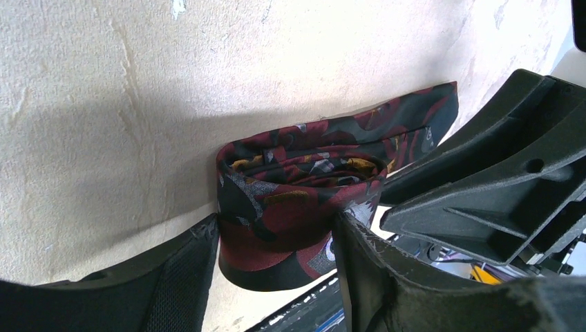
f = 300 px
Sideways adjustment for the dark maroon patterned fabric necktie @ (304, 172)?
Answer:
Close to 0.5in to the right.
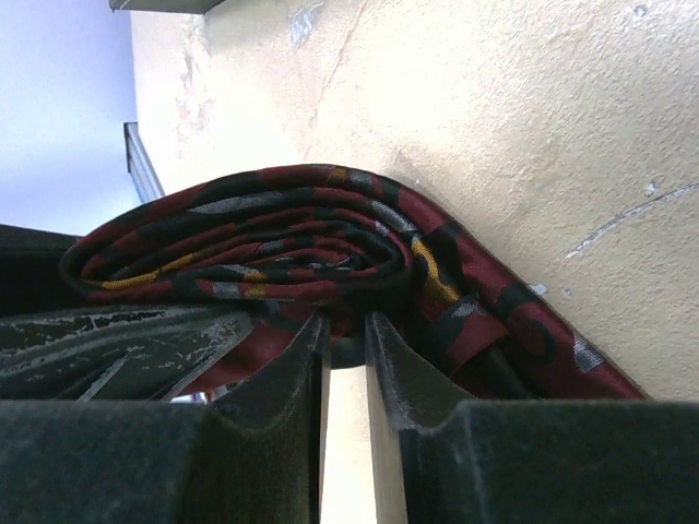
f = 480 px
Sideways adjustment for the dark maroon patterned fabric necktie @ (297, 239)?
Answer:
Close to 0.6in to the left.
